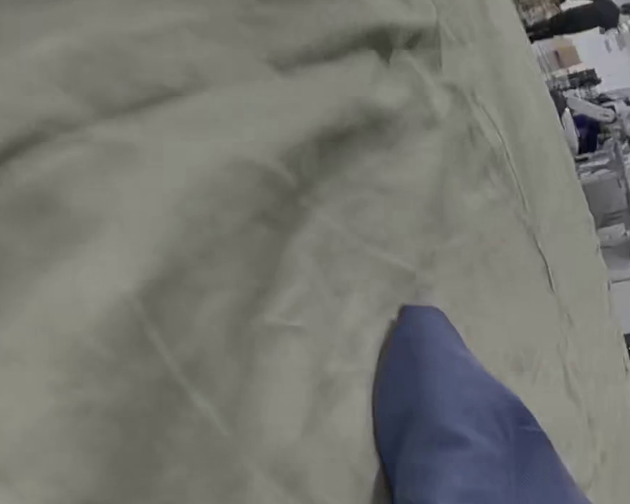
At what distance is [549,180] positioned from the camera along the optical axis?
0.426m

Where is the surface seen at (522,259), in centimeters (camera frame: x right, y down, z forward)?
(13.5, 0.0, 24.7)

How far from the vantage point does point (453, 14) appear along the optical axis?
0.272 metres

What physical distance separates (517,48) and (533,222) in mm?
388

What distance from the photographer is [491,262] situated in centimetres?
20.1

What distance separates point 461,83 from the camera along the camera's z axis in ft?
0.793

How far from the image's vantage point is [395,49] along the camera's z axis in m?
0.177

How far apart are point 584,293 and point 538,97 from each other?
1.094 ft

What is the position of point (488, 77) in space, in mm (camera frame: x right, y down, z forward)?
(126, -151, 304)

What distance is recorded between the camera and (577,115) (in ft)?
11.281

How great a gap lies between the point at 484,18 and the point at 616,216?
16.459 feet

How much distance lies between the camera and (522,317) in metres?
0.218

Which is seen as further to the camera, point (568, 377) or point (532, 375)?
point (568, 377)

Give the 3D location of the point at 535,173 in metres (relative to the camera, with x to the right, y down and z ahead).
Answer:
(0.203, -0.086, 0.358)

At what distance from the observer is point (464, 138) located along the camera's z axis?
21.9cm

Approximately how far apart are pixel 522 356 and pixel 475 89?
0.185m

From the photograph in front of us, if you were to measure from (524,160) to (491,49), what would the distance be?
12.2 centimetres

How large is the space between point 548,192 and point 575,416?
0.811ft

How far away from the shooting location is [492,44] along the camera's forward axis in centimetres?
36.6
